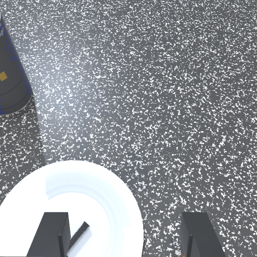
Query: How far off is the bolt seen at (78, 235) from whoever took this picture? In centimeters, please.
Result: approximately 24.3 centimeters
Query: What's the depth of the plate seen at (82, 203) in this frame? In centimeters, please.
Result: approximately 26.7 centimeters
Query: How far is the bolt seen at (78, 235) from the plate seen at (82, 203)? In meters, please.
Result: approximately 0.034 meters
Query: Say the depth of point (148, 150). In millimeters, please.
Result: approximately 307 millimeters
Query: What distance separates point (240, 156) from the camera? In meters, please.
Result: approximately 0.311 meters
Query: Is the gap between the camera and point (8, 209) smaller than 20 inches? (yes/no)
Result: yes
